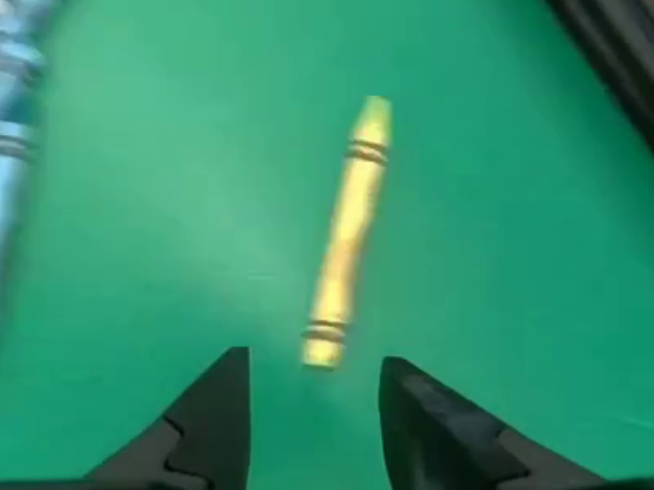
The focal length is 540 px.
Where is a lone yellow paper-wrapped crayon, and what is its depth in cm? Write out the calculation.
Pixel: (342, 231)
Edge pixels: (318, 366), (380, 97)
Size in the image = sqrt((380 - 318)**2 + (366 - 97)**2) = 276 px
Physical size ~ 8.6 cm
Depth = focal length * physical size / size in the image = 540 * 8.6 / 276 = 16.8 cm
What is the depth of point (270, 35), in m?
0.17
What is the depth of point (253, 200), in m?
0.17
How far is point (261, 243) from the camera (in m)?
0.16
